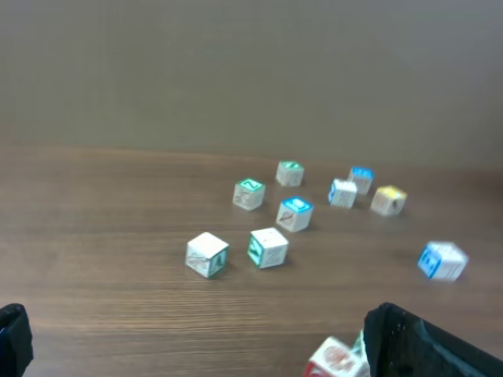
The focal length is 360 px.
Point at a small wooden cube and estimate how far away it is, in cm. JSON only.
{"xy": [248, 196], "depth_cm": 46.7}
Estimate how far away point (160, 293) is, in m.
0.33
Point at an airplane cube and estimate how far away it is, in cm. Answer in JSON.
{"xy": [296, 208], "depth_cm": 43.4}
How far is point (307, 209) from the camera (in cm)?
43.7
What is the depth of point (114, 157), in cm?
57.5
